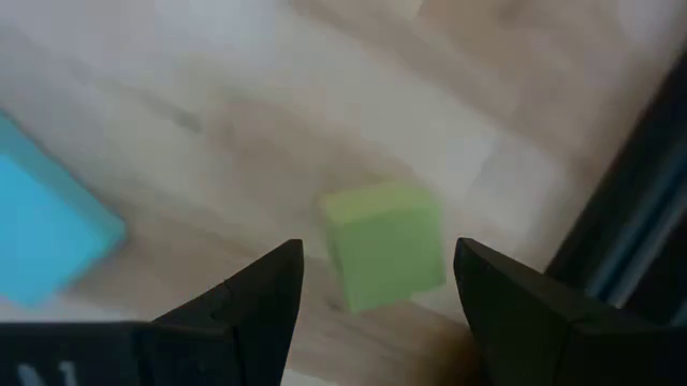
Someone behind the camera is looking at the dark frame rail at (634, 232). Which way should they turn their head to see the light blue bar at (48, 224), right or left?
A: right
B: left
B
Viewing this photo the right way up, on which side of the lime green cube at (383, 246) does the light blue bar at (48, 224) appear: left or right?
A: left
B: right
A
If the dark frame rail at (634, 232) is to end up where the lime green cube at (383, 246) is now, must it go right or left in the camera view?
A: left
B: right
A
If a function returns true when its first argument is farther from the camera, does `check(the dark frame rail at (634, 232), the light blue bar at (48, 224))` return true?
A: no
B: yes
B
